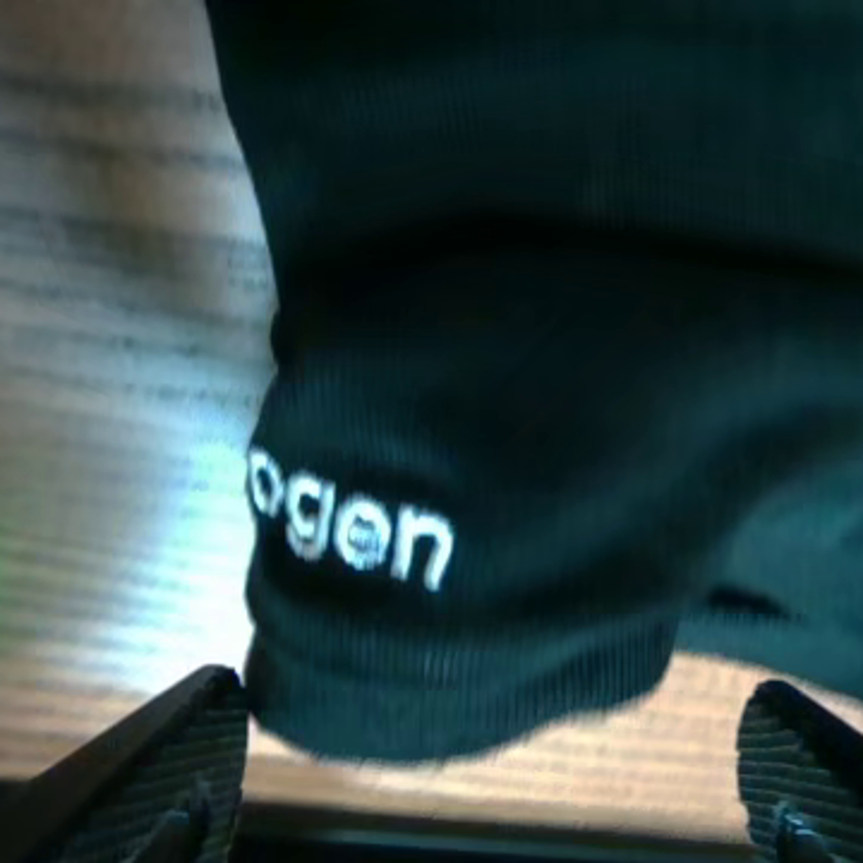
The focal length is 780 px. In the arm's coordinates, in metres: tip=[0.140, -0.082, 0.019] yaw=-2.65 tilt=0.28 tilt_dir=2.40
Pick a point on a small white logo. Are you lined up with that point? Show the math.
Small white logo: pixel (348, 526)
Spot straight below the gripper: (475, 514)
Gap right in the picture ≈ -0.014 m
Gap up in the picture ≈ 0.030 m
Picture right, in the arm's axes = (cos(yaw), sin(yaw)) = (cos(-2.65), sin(-2.65)) = (-0.882, -0.472)
Picture up, in the arm's axes = (-sin(yaw), cos(yaw)) = (0.472, -0.882)
Move = gap right · picture right + gap up · picture up = -0.014 · (-0.882, -0.472) + 0.030 · (0.472, -0.882) = (0.027, -0.020) m
Target = tip + move = (0.140, -0.082) + (0.027, -0.020) = (0.167, -0.102) m
Length of the move = √(0.027² + (-0.020)²) = 0.034 m
Lined up (within 0.02 m)? 0.034 ≥ 0.02, so no
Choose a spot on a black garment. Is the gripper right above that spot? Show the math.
Black garment: pixel (770, 288)
Spot straight below the gripper: (475, 514)
Gap right in the picture ≈ 0.030 m
Gap up in the picture ≈ 0.047 m
Picture right, in the arm's axes = (cos(yaw), sin(yaw)) = (cos(-2.65), sin(-2.65)) = (-0.882, -0.472)
Picture up, in the arm's axes = (-sin(yaw), cos(yaw)) = (0.472, -0.882)
Move = gap right · picture right + gap up · picture up = 0.030 · (-0.882, -0.472) + 0.047 · (0.472, -0.882) = (-0.004, -0.056) m
Target = tip + move = (0.140, -0.082) + (-0.004, -0.056) = (0.136, -0.138) m
Length of the move = √((-0.004)² + (-0.056)²) = 0.056 m
Lined up (within 0.02 m)? 0.056 ≥ 0.02, so no
